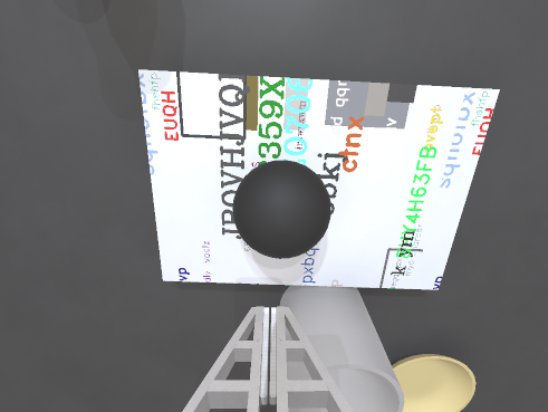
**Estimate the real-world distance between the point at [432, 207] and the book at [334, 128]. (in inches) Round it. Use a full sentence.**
A straight line from the point at [432, 207] to the book at [334, 128] would be 4 in long.

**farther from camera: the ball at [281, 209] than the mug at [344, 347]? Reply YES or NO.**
NO.

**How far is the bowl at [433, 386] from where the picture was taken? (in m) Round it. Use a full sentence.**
The bowl at [433, 386] lies at roughly 0.28 m from the camera.

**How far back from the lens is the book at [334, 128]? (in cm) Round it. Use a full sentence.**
In this image, the depth of the book at [334, 128] is roughly 18 cm.

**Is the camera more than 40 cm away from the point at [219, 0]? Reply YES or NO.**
NO.

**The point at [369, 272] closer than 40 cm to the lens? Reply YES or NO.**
YES.

